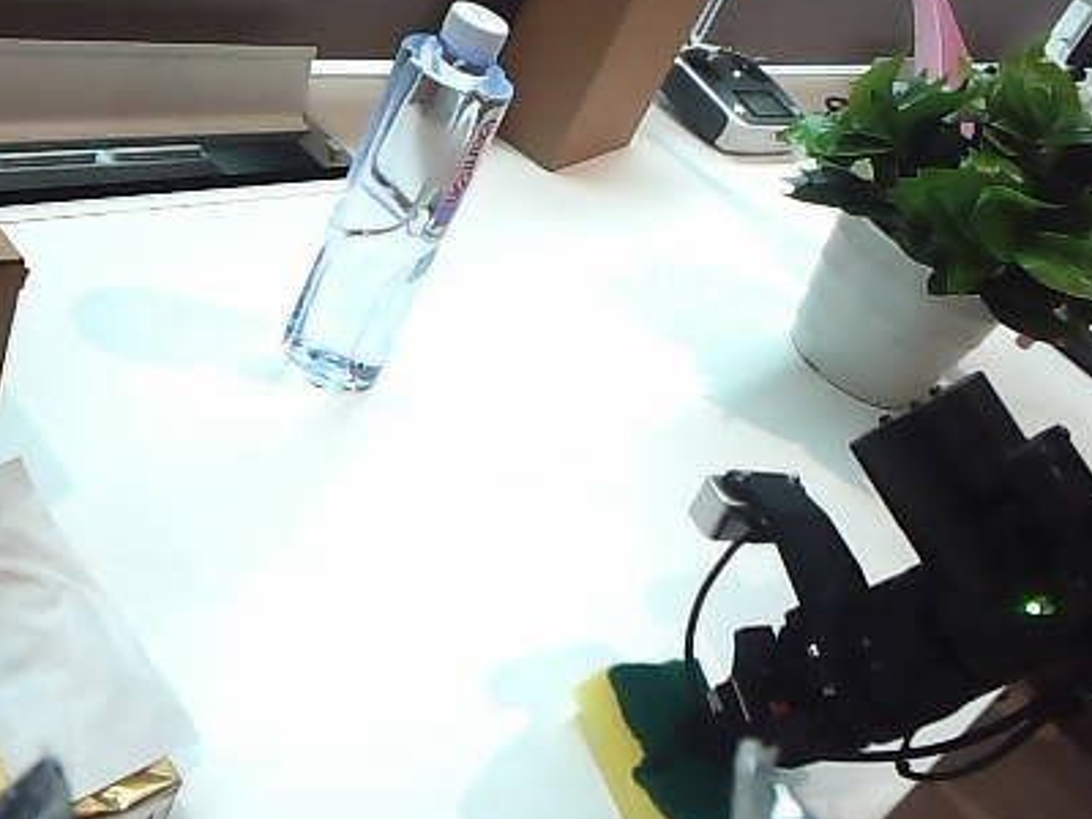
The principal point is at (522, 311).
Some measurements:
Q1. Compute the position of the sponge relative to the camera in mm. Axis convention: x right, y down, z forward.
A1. (53, 181, 570)

